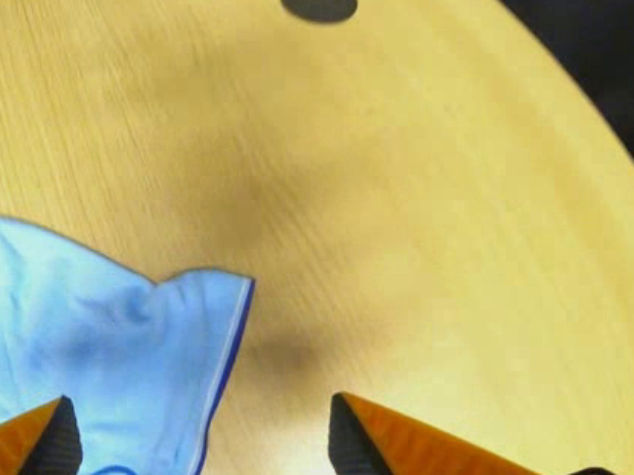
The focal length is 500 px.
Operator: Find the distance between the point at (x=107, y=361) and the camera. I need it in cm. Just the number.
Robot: 21.5
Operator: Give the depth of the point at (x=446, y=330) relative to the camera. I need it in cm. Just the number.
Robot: 23.6
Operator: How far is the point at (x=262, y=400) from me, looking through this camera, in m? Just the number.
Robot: 0.215
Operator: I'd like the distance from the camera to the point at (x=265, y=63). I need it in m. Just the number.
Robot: 0.282
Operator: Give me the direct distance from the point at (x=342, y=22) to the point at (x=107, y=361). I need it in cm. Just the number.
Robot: 27.7
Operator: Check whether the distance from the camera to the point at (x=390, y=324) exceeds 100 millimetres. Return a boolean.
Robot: true
